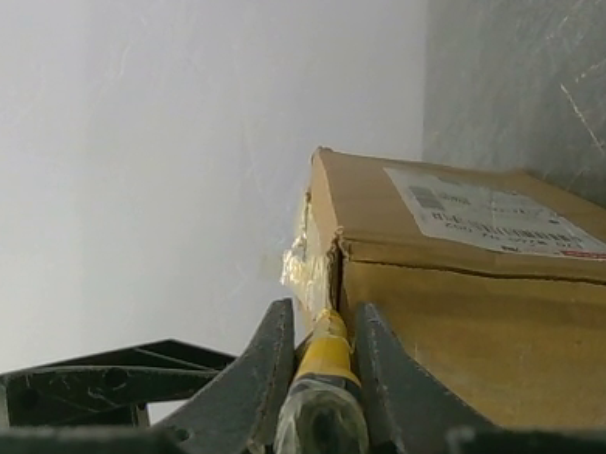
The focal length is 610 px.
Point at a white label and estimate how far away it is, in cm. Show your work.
Pixel: (451, 209)
Edges: (403, 199), (605, 243)
Span in pixels = √((605 - 403)² + (243 - 199)²) = 207 px
True span ≈ 8.0 cm
Distance from the camera = focal length · true span / span in pixels = 610 · 8.0 / 207 = 23.6 cm
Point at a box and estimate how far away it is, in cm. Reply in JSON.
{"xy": [554, 312], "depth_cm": 19.3}
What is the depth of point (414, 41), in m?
0.751
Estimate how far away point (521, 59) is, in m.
0.399
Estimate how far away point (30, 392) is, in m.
0.226
